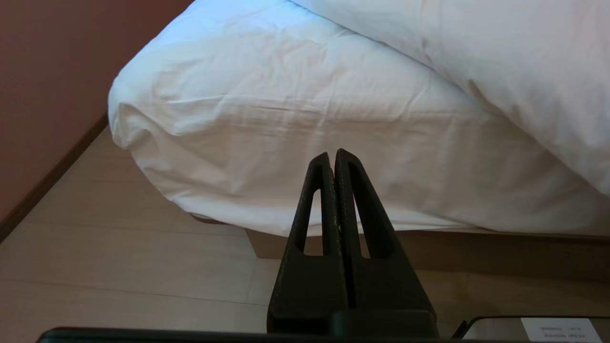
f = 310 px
Could you check which is nearer to the camera, the surface at (275, 149) or the surface at (72, 264)?

The surface at (275, 149)

Could you check which is nearer to the camera, the surface at (463, 213) or the floor located at (119, 267)?

The surface at (463, 213)

Could you check which is nearer to the camera, the surface at (106, 174) or the surface at (435, 41)?

The surface at (435, 41)

Could you check which is nearer to the camera, the surface at (545, 273) or the surface at (75, 217)?

The surface at (545, 273)

Please give distance of the surface at (275, 149) from the floor located at (119, 267). Say it as you would aloud.

Seventy-one centimetres

Not the pixel distance, the real one: how far is the surface at (72, 264) from the surface at (106, 174)? Say it as you would aloud.

Thirty-six centimetres

